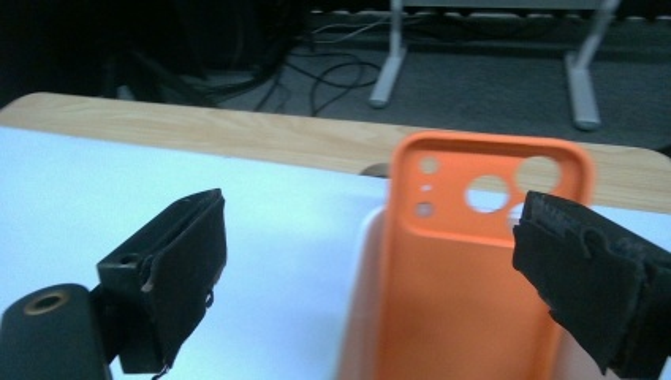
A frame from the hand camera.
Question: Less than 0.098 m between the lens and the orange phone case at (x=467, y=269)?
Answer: no

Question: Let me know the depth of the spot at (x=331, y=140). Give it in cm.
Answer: 36.9 cm, roughly.

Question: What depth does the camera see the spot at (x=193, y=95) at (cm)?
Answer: Estimated at 139.9 cm.

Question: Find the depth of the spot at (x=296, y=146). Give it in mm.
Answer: Somewhere near 368 mm.

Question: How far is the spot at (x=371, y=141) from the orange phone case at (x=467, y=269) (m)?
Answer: Around 0.224 m.

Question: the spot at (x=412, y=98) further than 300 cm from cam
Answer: no

